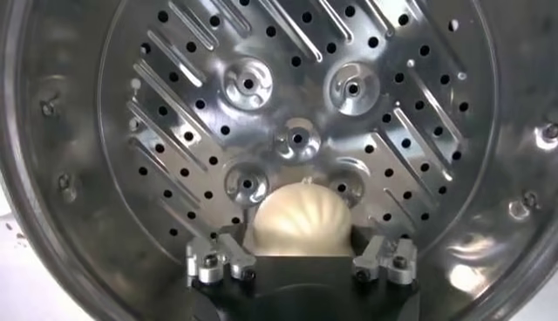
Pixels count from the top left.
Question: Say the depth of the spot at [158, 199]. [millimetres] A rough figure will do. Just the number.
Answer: 223

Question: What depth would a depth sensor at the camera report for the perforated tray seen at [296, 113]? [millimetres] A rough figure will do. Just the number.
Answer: 203

